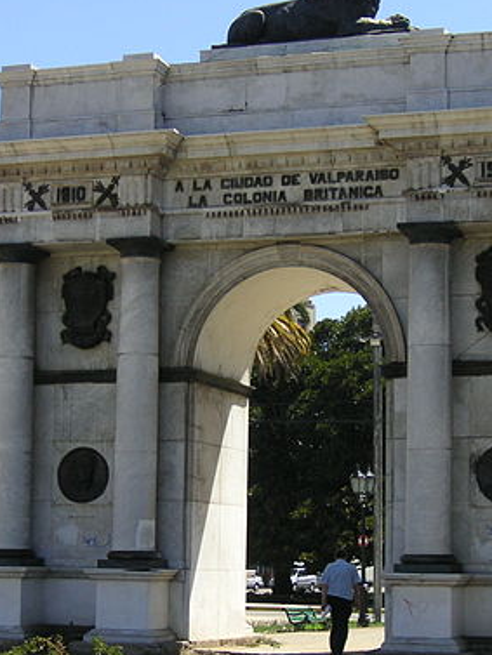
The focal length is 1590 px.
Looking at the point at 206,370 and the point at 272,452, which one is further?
the point at 272,452

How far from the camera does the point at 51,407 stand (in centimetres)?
2608

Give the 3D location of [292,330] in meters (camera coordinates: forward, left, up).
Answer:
(47.55, -1.40, -0.10)

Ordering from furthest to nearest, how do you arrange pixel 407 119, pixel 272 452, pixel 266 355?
pixel 272 452 → pixel 266 355 → pixel 407 119

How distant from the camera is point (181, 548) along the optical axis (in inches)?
986

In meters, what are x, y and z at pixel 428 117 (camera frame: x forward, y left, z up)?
(23.34, -2.66, 3.06)

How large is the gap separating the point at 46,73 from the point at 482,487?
9.83 m

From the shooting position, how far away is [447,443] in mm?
23204

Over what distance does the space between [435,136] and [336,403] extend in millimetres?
34390

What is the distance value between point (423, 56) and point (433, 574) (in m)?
7.77

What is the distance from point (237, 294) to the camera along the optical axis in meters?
25.9

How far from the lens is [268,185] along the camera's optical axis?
81.7 ft

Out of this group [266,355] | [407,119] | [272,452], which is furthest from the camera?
[272,452]

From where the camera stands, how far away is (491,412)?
2356cm

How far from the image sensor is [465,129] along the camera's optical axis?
23.4 m

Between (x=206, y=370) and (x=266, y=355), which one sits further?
(x=266, y=355)

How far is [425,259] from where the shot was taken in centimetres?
2350

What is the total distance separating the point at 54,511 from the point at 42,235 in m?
4.48

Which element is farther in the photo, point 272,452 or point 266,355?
point 272,452

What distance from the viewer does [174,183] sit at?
25384 mm

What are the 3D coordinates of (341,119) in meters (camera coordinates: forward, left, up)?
(24.59, -1.47, 3.20)

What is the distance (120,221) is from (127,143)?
124cm

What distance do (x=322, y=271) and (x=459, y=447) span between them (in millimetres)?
3678
